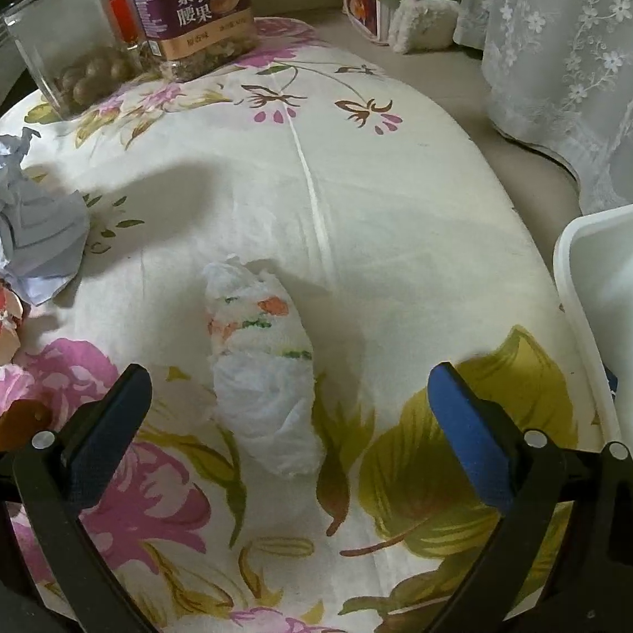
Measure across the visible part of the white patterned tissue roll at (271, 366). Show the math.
Real size ≈ 3.5 cm
Opposite edges: (212, 373), (312, 362)
Apparent size = √((312 − 212)² + (373 − 362)²) = 101 px
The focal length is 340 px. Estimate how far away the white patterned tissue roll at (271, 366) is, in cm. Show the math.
Depth = focal length × real size ÷ apparent size = 340 × 3.5 ÷ 101 = 11.8 cm
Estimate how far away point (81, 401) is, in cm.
13.6
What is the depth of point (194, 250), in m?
0.167
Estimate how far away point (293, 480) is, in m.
0.114
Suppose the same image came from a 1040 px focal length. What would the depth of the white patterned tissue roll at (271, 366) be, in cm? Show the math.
Depth = focal length × real size ÷ apparent size = 1040 × 3.5 ÷ 101 = 36.0 cm
